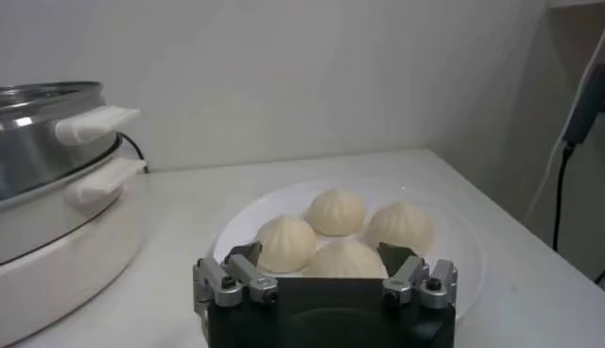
**Determine whether pixel <64, 155> is located at a distance greater than 200 mm from the camera.**
Yes

**What's the camera depth reading for pixel <402, 21>? Use mm. Number only.**
571

**How far does the camera sit from pixel <31, 278>? Use mm. Number only.**
287

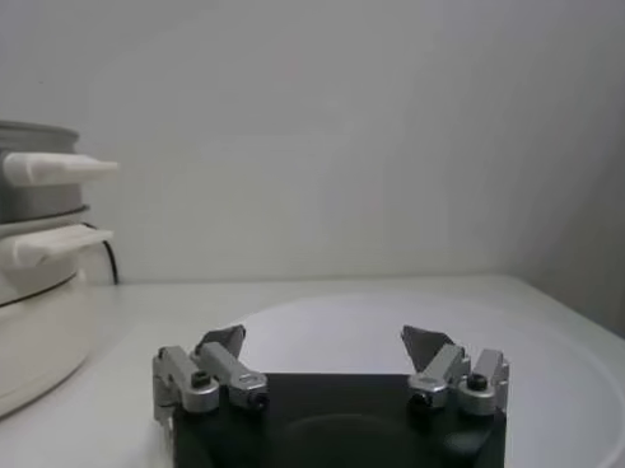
**Determine whether pixel <493, 265> is located at a distance greater than 1000 mm from the camera.**
No

**What's the camera depth reading for pixel <421, 80>? Use mm. Number only.**
616

**How far does the camera sit from pixel <259, 346>? Use mm. Number only.**
422

